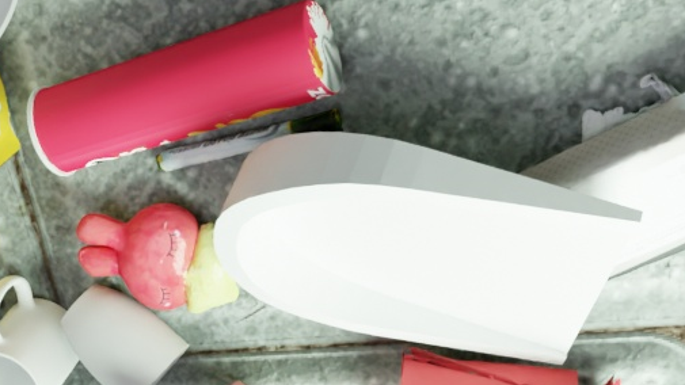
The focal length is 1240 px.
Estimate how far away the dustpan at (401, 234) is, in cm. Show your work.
Opposite edges: (228, 191), (599, 296)
Physical size parallel to the image plane: about 26.4 cm
Apparent size = sqrt((599 - 228)^2 + (296 - 191)^2) = 386 px
Distance = focal length * physical size / apparent size = 1240 * 26.4 / 386 = 84.8 cm
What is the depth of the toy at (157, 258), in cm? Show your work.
Opposite edges: (77, 259), (218, 259)
Physical size parallel to the image plane: about 10.9 cm
Apparent size = 218 - 77 = 141 px
Distance = focal length * physical size / apparent size = 1240 * 10.9 / 141 = 95.9 cm
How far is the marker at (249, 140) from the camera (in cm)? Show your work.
Opposite edges: (156, 163), (342, 118)
Physical size parallel to the image plane: about 14.1 cm
Apparent size = sqrt((342 - 156)^2 + (163 - 118)^2) = 191 px
Distance = focal length * physical size / apparent size = 1240 * 14.1 / 191 = 91.5 cm
